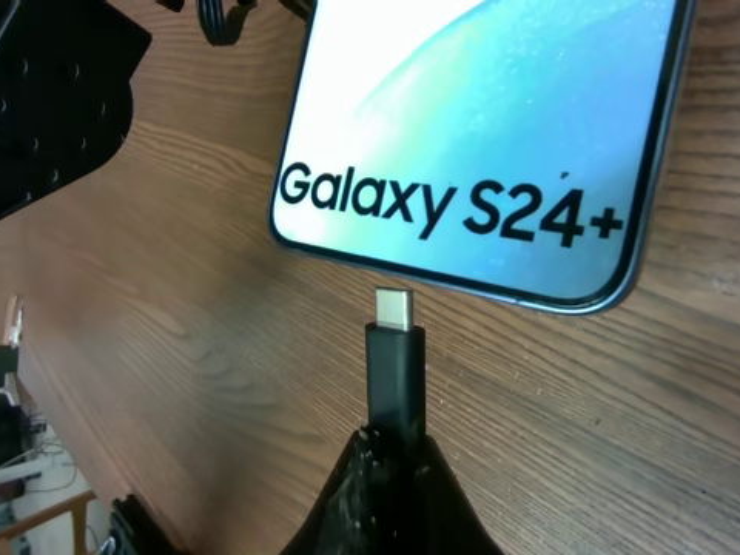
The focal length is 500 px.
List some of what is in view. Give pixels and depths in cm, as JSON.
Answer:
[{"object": "charger", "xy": [398, 370], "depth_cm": 8.8}]

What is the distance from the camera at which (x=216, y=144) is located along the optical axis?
40.7 centimetres

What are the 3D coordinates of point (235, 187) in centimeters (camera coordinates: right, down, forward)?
(-10.3, -6.9, 39.2)

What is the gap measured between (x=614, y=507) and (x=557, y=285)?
17.8 centimetres

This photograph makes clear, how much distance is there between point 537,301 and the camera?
0.078 meters

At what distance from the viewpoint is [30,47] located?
0.155 meters

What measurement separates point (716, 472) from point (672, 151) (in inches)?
4.90

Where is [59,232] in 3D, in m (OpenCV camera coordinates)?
(-0.393, -0.058, 0.661)

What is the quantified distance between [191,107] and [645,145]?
426mm

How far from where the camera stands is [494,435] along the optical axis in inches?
9.62

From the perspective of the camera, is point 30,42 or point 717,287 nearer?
point 30,42

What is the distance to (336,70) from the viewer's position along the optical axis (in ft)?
0.327

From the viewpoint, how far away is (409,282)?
27.8 cm

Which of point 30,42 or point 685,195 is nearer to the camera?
point 30,42

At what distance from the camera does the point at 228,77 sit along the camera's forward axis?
39.3cm

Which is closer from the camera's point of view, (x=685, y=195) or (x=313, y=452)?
(x=685, y=195)

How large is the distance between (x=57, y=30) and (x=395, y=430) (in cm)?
15.7

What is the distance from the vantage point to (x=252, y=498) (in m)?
0.388
